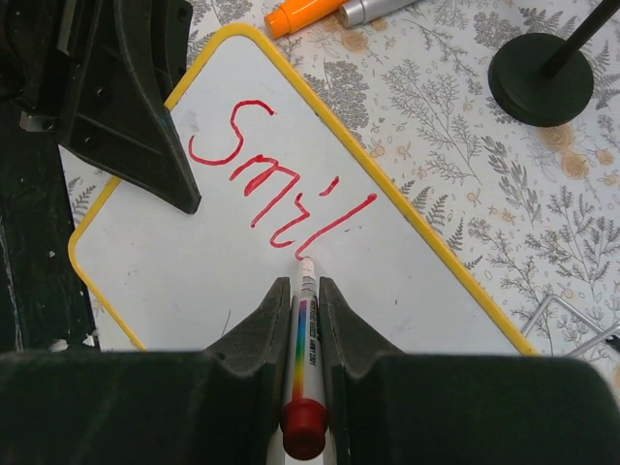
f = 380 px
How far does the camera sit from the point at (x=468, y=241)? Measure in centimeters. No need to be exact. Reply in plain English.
The estimated depth of the point at (x=468, y=241) from the camera is 39 cm.
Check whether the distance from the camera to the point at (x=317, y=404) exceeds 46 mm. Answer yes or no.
yes
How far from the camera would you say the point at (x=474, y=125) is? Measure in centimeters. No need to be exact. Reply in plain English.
Relative to the camera, the point at (x=474, y=125) sits at a depth of 42 cm.
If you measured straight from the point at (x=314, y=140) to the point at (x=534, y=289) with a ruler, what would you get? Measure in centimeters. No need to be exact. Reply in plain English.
The estimated distance from the point at (x=534, y=289) to the point at (x=314, y=140) is 31 cm.
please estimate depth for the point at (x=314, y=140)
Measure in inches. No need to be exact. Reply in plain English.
Along the camera's viewing axis, the point at (x=314, y=140) is 7 in out.
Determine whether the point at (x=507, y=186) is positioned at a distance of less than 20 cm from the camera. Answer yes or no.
no
